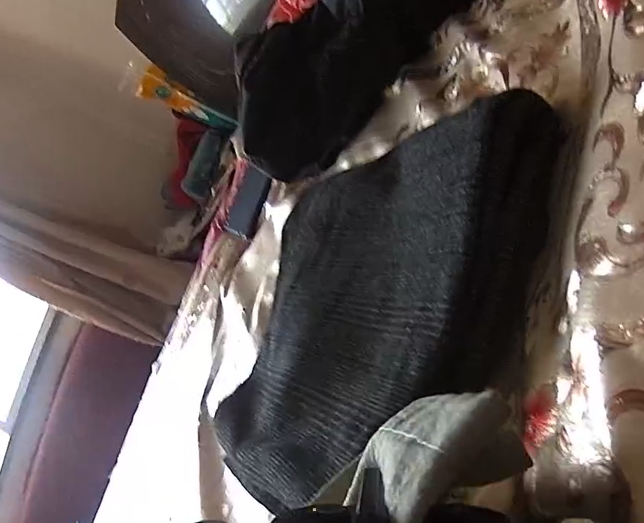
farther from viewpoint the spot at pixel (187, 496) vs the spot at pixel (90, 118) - The spot at pixel (90, 118).
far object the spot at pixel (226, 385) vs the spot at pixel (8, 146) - The spot at pixel (8, 146).
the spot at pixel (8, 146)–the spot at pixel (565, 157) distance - 2.38 meters.
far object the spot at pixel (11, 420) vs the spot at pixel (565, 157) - The spot at pixel (11, 420).
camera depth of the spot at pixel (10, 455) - 2.06 meters.
